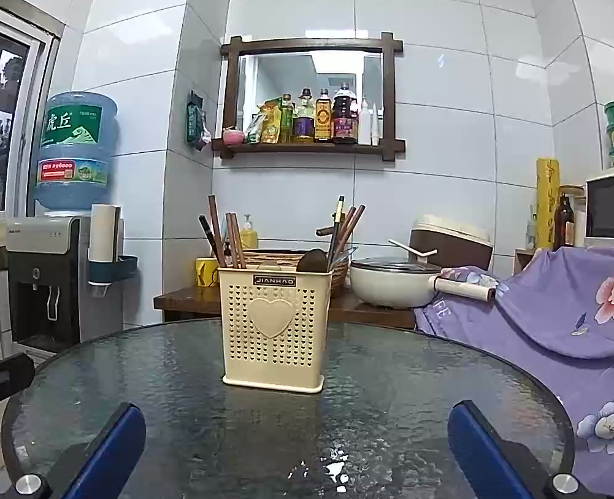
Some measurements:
Question: Find the real distance, not the image one, between the point at (380, 170) and the point at (568, 420). (Unit: feet) No need to be exact.
Answer: ~4 ft

Question: distance from camera to the point at (116, 55) (feet)? No need to be exact.
Answer: ~4 ft

Question: Please report the distance between the lens and the point at (151, 86). (Unit: feet) No need to be exact.
Answer: ~4 ft

Question: How far does the point at (273, 226) lie from the point of view of this shot (feet)? No need to be exact.
Answer: ~5 ft

